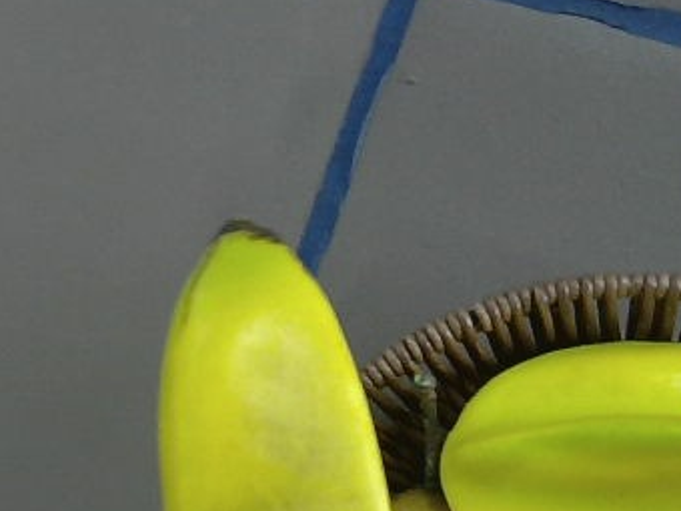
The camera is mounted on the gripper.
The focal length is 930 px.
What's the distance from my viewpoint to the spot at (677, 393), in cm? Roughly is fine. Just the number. 23
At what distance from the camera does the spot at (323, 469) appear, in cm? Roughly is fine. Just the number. 14
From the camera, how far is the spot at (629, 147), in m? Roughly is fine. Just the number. 0.33
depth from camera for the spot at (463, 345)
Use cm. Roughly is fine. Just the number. 27
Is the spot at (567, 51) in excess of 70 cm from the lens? no
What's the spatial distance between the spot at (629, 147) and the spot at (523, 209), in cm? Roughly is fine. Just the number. 4
